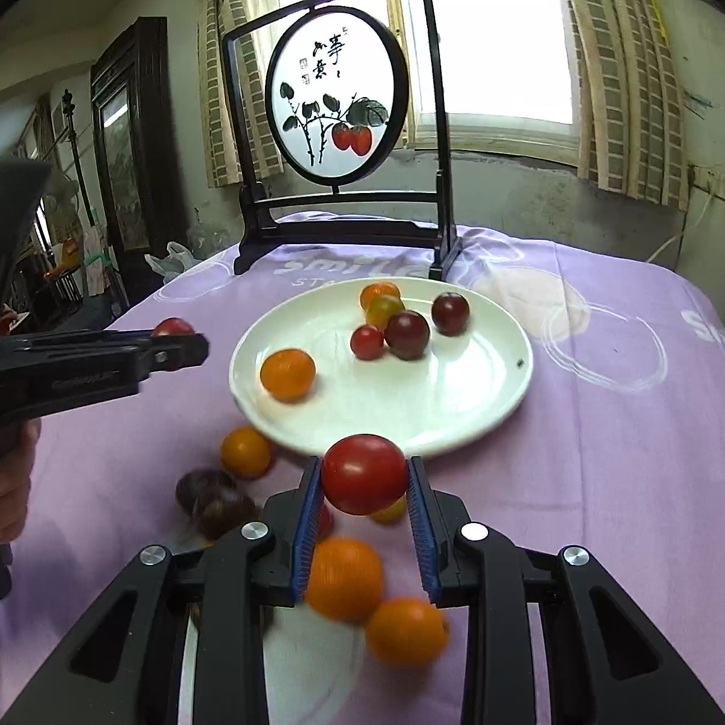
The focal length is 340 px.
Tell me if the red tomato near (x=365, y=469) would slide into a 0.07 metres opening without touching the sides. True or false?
true
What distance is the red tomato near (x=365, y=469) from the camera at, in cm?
The red tomato near (x=365, y=469) lies at roughly 10.5 centimetres from the camera.
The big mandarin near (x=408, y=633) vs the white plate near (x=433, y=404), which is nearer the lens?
In this photo, of the big mandarin near (x=408, y=633) and the white plate near (x=433, y=404), the one closer to the camera is the big mandarin.
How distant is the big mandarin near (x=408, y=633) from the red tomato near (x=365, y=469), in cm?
From the red tomato near (x=365, y=469) to the big mandarin near (x=408, y=633) it is 8.5 centimetres.
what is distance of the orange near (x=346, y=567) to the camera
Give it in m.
The orange near (x=346, y=567) sits 0.141 metres from the camera.
